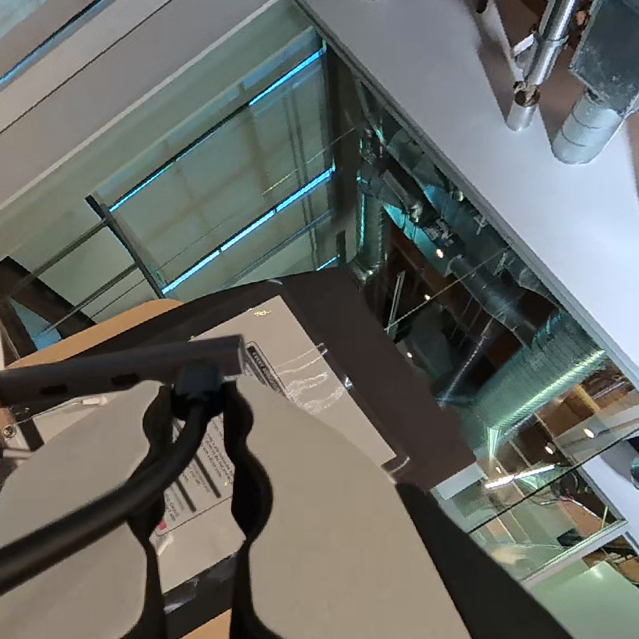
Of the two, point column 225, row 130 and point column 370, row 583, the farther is point column 225, row 130.
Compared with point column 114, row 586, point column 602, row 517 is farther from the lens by 3984 mm.
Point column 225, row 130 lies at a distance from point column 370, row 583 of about 4980 mm.
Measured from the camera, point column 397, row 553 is 82 mm away.
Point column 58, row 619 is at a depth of 63 mm.
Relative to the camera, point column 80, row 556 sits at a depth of 73 mm.
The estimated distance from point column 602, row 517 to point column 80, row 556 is 4549 mm.
